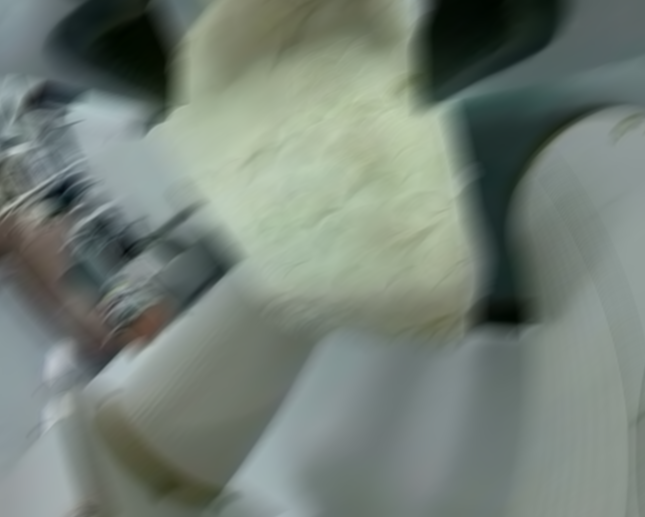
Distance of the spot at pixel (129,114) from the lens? about 12.5 centimeters
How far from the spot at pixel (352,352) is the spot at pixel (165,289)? about 106.5 centimeters
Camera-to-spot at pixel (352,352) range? about 80.2 centimeters
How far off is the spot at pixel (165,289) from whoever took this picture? about 119.5 centimeters
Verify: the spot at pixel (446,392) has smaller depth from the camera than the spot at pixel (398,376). yes
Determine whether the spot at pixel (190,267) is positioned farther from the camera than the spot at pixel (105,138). no
